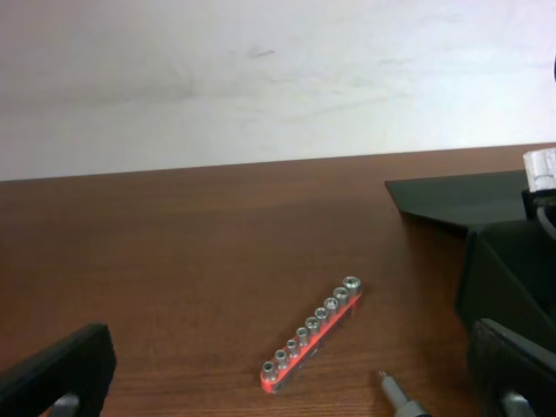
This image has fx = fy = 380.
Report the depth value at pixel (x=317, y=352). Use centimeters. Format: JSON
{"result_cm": 29.7}
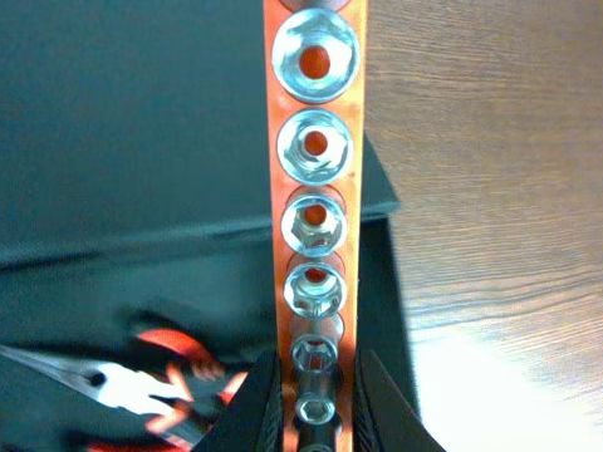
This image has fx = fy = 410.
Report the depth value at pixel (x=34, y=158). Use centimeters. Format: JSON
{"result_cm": 15.1}
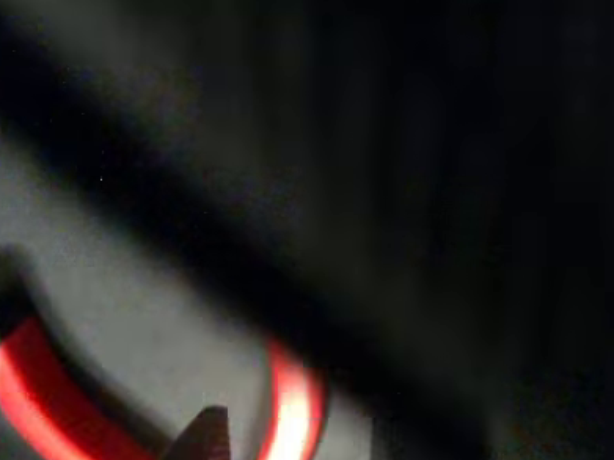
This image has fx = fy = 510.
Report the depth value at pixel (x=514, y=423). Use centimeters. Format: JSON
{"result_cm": 10.8}
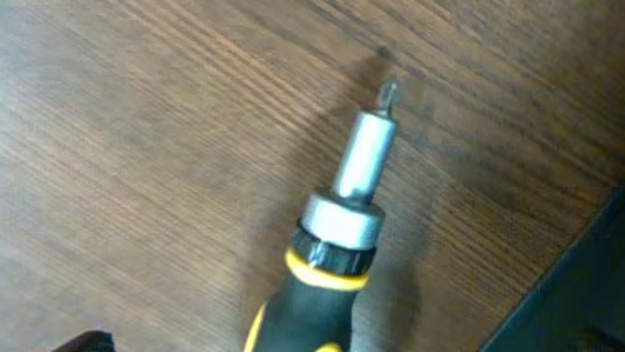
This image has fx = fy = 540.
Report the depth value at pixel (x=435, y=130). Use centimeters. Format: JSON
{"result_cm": 16.1}
